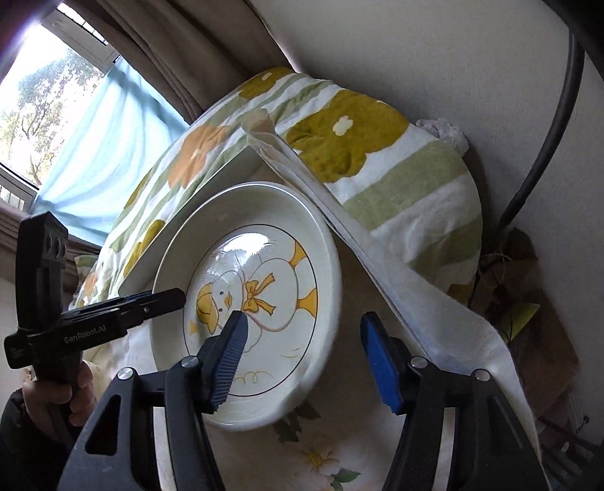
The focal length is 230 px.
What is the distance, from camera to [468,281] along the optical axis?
14.47 inches

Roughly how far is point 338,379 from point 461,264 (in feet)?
1.10

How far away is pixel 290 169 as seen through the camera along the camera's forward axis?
11.6 centimetres

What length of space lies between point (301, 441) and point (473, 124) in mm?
577

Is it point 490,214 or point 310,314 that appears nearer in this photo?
point 310,314

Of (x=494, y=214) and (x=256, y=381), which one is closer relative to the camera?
(x=256, y=381)

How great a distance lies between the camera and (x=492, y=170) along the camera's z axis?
0.37 m

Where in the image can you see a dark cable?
[551, 145]

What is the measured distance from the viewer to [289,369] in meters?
0.12

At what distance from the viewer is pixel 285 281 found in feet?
0.48

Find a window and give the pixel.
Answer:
[37, 94]

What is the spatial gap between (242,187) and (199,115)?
106.0cm

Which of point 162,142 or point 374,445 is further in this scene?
point 162,142

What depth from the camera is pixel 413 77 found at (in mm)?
375

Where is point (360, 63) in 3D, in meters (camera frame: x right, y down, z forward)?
(0.170, -0.562, 0.488)

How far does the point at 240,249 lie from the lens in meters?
0.17

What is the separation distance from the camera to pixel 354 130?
0.39m

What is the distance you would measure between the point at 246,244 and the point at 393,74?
59.0cm

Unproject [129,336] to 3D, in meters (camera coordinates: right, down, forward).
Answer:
(-0.231, 0.108, 0.233)
